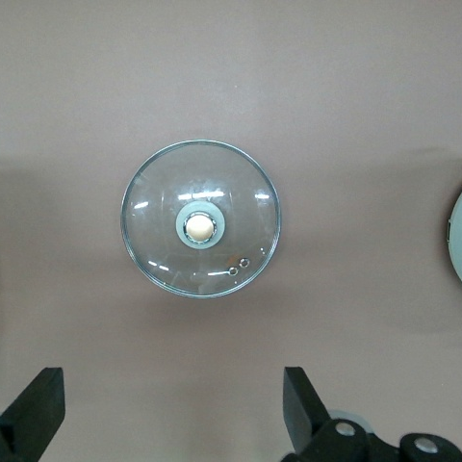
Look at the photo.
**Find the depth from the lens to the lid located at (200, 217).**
about 20.3in

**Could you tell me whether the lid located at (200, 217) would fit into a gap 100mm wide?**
no

